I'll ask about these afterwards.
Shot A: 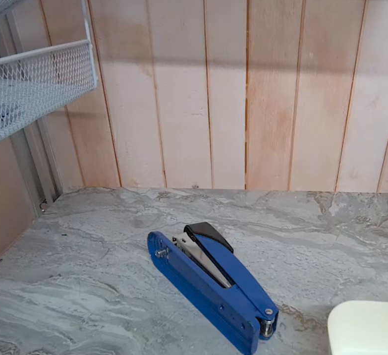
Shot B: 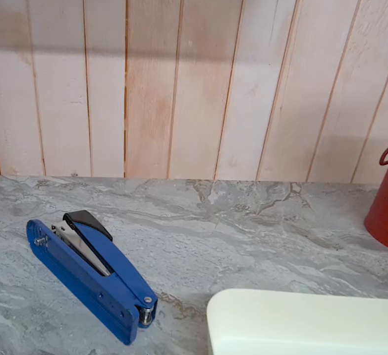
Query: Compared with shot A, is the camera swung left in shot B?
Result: no
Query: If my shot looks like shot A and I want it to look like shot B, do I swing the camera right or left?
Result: right
